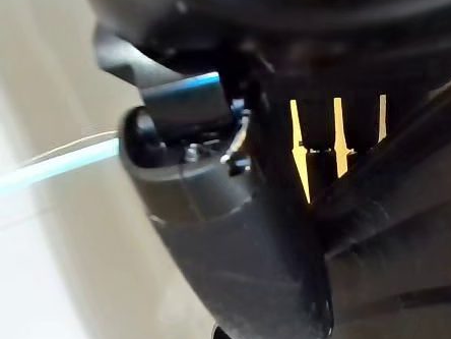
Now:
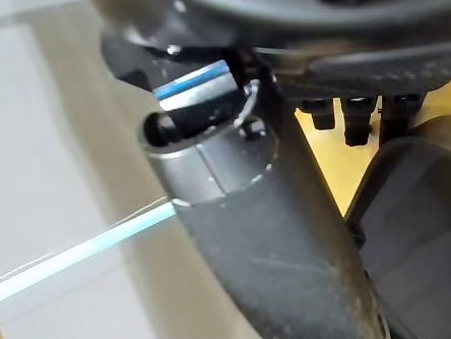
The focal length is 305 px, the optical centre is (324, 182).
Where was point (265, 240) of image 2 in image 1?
moved
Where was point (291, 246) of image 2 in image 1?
moved
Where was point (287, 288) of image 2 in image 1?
moved
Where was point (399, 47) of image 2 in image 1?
on the gripper
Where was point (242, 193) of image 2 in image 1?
moved
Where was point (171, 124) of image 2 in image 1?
on the gripper
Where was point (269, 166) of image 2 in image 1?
moved
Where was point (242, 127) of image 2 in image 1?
moved
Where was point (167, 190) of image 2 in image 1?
on the gripper
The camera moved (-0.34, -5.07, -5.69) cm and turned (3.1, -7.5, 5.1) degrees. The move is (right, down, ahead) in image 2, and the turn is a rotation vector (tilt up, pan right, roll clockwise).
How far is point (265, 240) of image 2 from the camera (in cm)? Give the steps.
Match in image 1: it moved, so can't triangulate
Depth ≈ 6.0 cm
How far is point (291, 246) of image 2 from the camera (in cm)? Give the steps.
Match in image 1: it moved, so can't triangulate
Depth ≈ 6.2 cm
